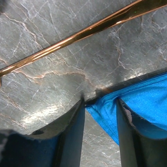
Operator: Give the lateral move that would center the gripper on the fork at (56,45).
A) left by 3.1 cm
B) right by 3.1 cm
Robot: A
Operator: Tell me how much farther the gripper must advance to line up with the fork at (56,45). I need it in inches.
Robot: 0.4 in
